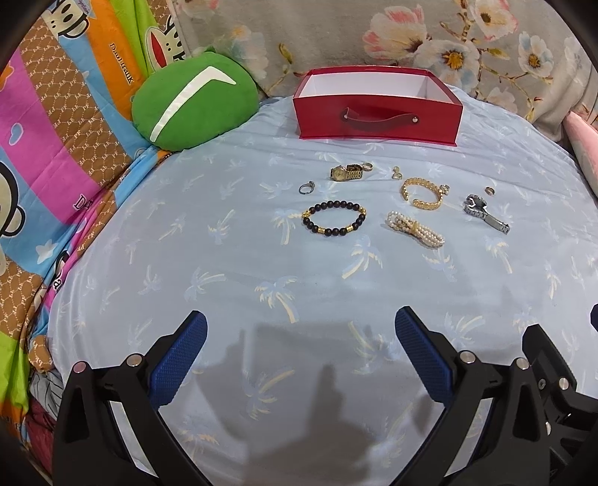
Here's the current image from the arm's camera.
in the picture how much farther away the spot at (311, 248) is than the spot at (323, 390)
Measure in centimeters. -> Close to 9.3cm.
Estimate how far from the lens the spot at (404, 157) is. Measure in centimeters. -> It's 34.0cm away.
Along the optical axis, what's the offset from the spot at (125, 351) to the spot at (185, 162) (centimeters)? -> Around 27.7cm deeper.
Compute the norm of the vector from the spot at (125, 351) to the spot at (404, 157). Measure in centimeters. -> That's roughly 48.8cm.
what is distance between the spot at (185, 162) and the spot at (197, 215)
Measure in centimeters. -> Roughly 23.4cm.
